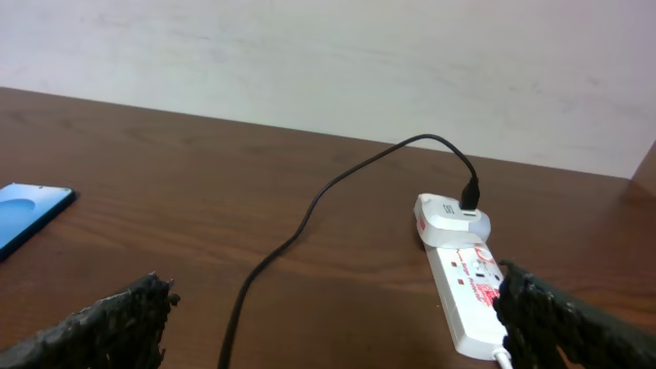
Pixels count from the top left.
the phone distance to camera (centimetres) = 35.0
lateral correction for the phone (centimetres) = left: 31.1
